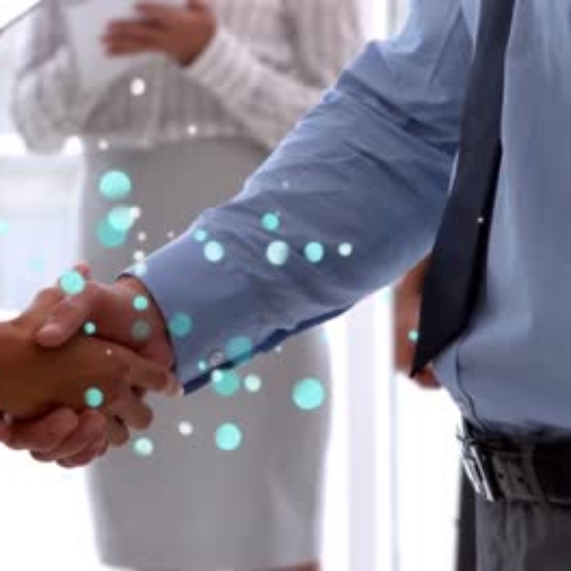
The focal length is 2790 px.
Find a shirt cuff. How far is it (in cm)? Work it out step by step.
Pixel: (204, 308)
Edges: (169, 243), (232, 364)
Size in the image = sqrt((232 - 169)^2 + (364 - 243)^2) = 136 px
Real size: about 9.8 cm
Distance from the camera = focal length * real size / size in the image = 2790 * 9.8 / 136 = 201.0 cm
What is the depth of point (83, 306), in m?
1.982
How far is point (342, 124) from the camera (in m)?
1.992
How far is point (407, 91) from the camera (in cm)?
195.4
